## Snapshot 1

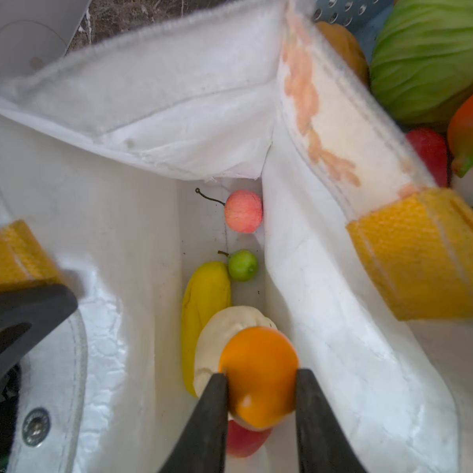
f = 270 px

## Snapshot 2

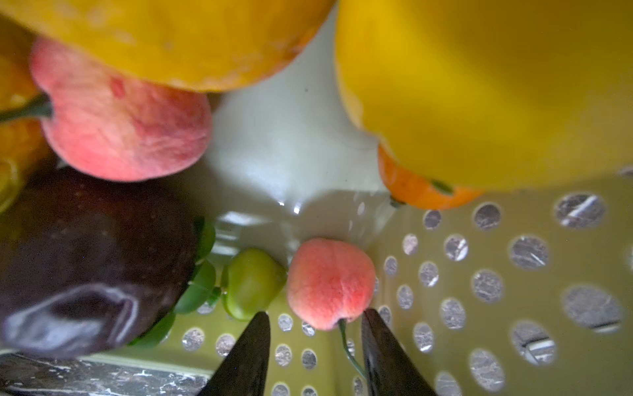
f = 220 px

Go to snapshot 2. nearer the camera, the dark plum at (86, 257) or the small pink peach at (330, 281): The dark plum.
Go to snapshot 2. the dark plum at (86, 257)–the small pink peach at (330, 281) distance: 80 millimeters.
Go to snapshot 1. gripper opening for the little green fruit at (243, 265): 30 millimeters.
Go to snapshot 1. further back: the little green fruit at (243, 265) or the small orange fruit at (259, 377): The little green fruit.
